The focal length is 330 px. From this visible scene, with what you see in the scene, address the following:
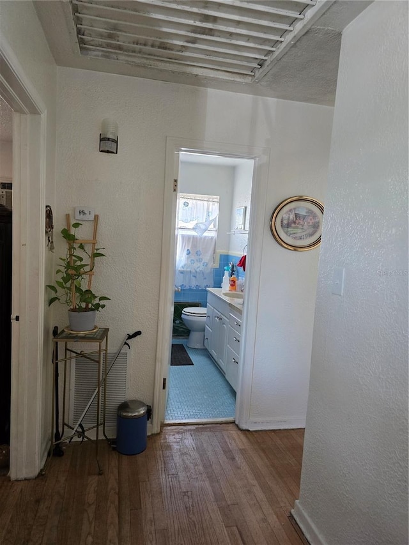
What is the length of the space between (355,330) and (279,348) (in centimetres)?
125

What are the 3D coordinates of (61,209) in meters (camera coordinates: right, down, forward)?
(-0.92, -0.41, 2.12)

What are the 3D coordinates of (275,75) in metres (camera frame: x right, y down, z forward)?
(0.42, -1.19, 1.99)

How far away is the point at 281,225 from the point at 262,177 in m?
0.38

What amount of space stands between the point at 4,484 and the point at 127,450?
2.21 ft

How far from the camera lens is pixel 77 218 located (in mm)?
2135

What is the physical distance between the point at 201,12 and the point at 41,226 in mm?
1297

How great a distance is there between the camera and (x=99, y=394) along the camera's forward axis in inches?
84.1

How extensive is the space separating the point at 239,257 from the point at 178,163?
2.31 metres

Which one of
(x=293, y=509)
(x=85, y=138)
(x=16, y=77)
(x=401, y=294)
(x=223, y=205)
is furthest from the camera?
(x=223, y=205)

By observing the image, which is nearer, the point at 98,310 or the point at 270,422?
the point at 98,310

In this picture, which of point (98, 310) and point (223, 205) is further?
point (223, 205)

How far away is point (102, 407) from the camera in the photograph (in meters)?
2.31

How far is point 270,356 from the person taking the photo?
2.52 m

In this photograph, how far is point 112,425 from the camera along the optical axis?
2.31 meters

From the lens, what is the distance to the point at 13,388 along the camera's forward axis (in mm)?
1799

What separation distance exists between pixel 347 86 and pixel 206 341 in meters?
3.26

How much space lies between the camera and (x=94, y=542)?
148 cm

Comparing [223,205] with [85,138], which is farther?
[223,205]

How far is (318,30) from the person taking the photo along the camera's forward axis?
154cm

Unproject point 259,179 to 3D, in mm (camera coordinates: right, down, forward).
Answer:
(395, -675, 2391)

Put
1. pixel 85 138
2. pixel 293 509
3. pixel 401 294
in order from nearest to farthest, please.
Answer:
pixel 401 294, pixel 293 509, pixel 85 138

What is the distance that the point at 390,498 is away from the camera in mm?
1119
